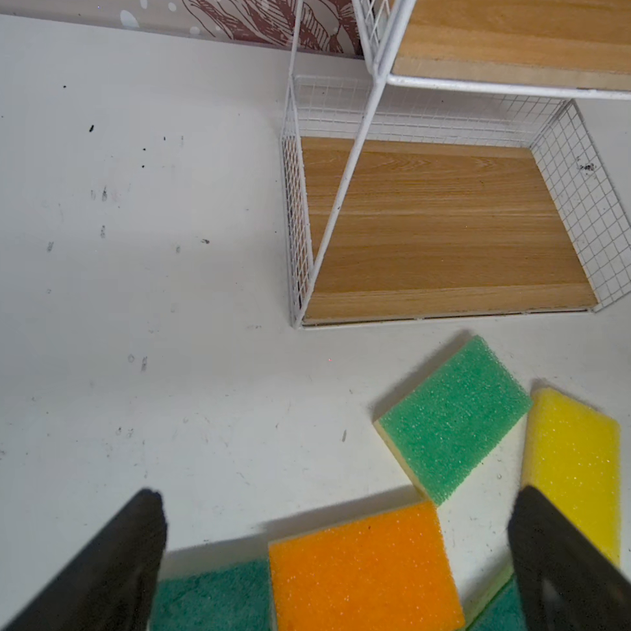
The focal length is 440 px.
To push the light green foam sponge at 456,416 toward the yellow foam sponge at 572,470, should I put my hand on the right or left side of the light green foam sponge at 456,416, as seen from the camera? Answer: left
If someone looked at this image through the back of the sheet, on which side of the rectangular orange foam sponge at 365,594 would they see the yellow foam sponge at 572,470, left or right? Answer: left
